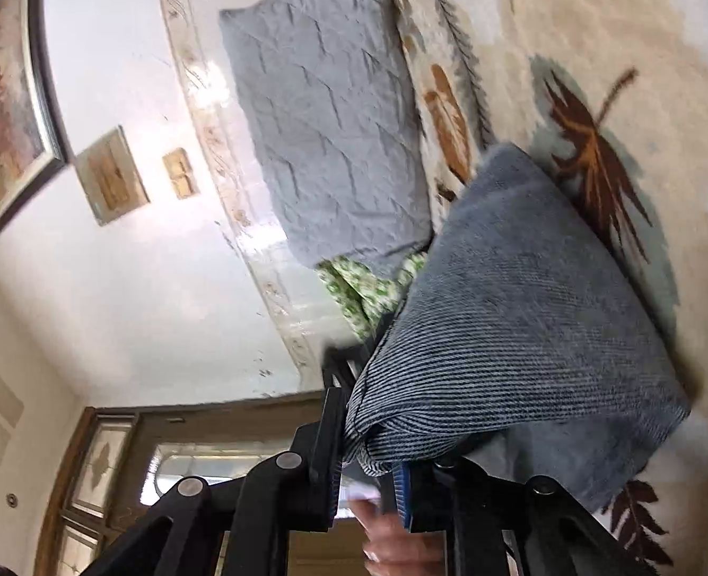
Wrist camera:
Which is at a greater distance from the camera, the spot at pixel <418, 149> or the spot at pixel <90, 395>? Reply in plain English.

Seen from the camera, of the spot at pixel <418, 149> and the spot at pixel <90, 395> the further one is the spot at pixel <90, 395>.

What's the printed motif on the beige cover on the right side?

Brown leaves

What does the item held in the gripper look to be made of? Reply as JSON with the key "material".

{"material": "fabric"}

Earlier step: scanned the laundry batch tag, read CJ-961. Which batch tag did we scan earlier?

CJ-961

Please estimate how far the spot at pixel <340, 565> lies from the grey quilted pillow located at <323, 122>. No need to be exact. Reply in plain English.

As the crow flies, the spot at pixel <340, 565> to the grey quilted pillow located at <323, 122> is 119 centimeters.

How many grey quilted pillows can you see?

Just one

